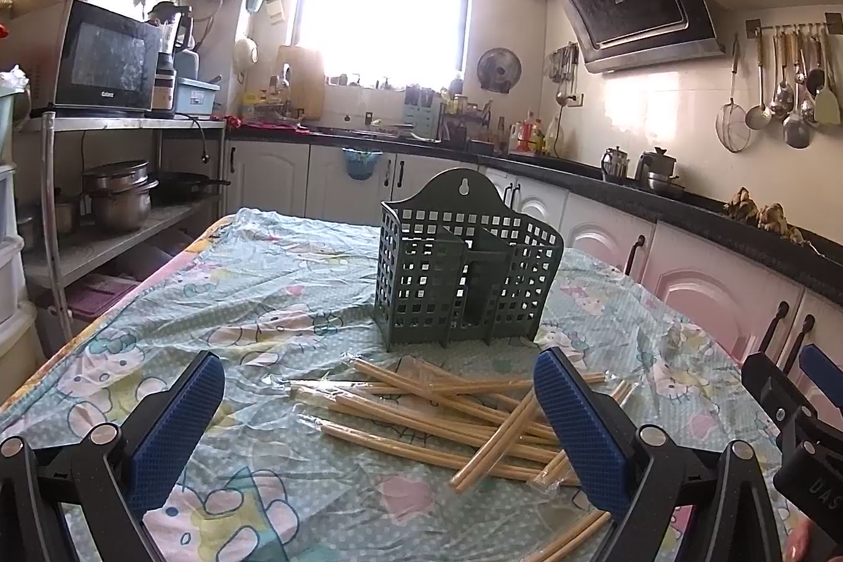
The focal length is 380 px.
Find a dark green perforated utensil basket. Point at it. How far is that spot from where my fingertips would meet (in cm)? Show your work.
Where the fingertips would meet: pixel (372, 353), depth ≈ 13.1 cm
Dark green perforated utensil basket: pixel (465, 266), depth ≈ 33.5 cm
Ahead = object depth − fingertip depth = 33.5 − 13.1 = 20.4 cm
Right of the fingertips ≈ 8.2 cm
Down from the fingertips ≈ -2.4 cm
Straight-line distance = √(ahead² + right² + down²) = √(20.4² + 8.2² + (-2.4)²) = 22.1 cm
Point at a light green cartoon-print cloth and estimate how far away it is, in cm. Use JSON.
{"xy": [318, 549], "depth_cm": 14.4}
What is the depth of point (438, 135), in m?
2.23
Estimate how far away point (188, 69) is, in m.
1.49
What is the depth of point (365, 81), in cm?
221.3
